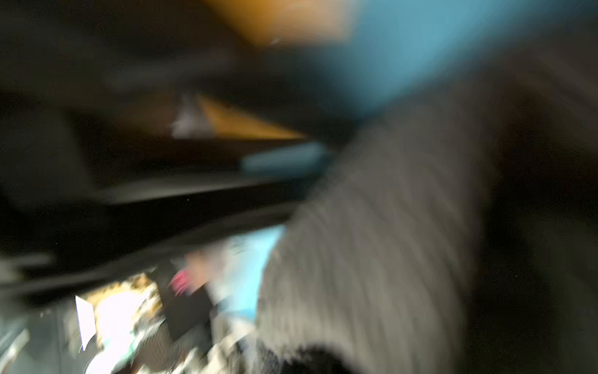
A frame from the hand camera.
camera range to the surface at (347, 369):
6.6cm
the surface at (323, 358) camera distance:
6.9cm
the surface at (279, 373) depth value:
6.6cm
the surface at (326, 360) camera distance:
6.9cm
